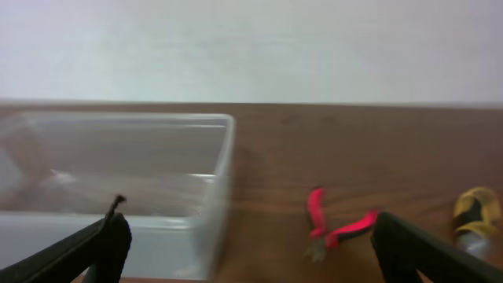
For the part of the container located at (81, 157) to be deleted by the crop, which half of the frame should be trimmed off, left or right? Left.
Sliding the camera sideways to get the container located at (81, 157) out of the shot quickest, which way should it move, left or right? Right.
